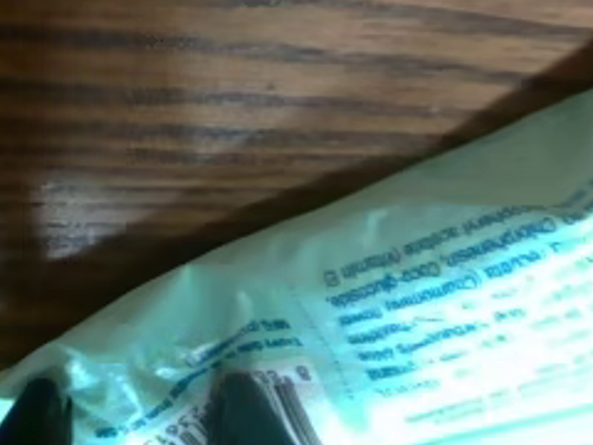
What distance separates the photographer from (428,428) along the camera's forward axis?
3.90 inches

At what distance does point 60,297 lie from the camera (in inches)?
3.73

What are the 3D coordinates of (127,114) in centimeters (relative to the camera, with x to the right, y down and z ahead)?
(-1.8, -1.1, 8.4)

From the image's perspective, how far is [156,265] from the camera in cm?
9.6

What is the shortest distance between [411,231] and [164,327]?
0.03 meters

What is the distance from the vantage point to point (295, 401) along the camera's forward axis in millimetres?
96

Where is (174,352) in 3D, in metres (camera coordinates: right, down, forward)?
(-0.014, 0.015, 0.094)

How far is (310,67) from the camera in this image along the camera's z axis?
0.288 feet

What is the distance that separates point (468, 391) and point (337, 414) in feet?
0.05

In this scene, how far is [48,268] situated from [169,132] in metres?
0.02

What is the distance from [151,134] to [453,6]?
1.38 inches

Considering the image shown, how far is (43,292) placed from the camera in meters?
0.09

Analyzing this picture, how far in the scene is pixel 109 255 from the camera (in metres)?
0.09

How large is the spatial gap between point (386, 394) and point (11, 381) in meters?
0.04

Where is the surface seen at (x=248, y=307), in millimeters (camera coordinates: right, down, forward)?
(-6, 9, 93)

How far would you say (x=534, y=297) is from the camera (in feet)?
0.31

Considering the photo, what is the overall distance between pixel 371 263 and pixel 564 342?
0.02 meters

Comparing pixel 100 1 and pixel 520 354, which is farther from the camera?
pixel 520 354

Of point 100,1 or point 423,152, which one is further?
point 423,152

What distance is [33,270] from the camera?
0.300ft
